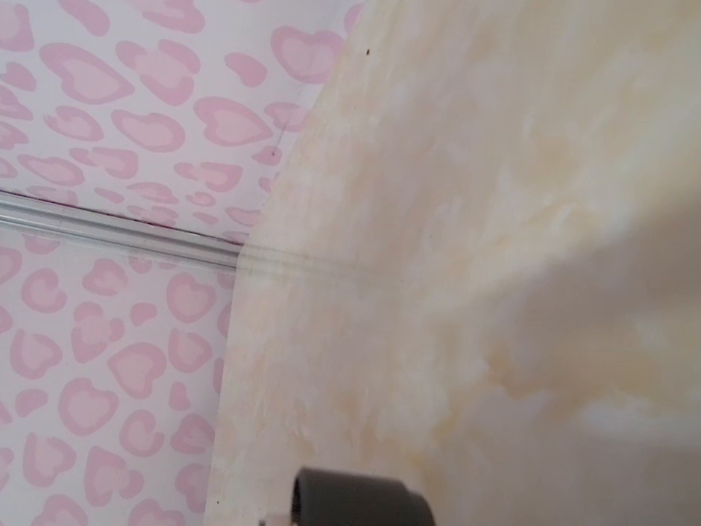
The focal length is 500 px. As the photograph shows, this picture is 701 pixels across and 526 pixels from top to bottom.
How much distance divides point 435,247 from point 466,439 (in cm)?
6.2

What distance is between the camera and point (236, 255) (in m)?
0.751

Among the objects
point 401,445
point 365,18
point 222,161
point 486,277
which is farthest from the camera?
point 222,161

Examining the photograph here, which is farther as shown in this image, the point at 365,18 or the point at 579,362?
the point at 365,18

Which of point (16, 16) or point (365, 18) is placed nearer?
point (365, 18)

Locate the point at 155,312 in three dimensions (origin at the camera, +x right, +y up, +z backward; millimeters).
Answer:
(-285, -70, -710)

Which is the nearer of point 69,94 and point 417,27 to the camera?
point 417,27

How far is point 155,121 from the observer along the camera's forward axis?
0.497 metres

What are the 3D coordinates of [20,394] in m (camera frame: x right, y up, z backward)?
(-0.431, -0.161, -0.619)

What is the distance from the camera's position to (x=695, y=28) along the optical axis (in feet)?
0.321

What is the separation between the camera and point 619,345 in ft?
0.323

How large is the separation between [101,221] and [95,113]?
0.759 ft

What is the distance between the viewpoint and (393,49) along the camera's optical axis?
0.819ft

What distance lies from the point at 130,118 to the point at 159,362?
0.339m

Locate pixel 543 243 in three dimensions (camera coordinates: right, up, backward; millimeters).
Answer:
(46, 4, -124)

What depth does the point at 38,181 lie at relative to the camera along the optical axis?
0.621 meters

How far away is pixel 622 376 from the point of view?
0.096 metres

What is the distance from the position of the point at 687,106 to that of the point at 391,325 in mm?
119

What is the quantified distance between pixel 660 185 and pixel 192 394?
2.272ft

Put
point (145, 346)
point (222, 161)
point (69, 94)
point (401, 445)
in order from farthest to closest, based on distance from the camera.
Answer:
point (145, 346)
point (222, 161)
point (69, 94)
point (401, 445)

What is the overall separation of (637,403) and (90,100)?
0.513 m

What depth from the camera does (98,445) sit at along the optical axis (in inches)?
25.04

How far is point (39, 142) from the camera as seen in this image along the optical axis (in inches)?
21.25
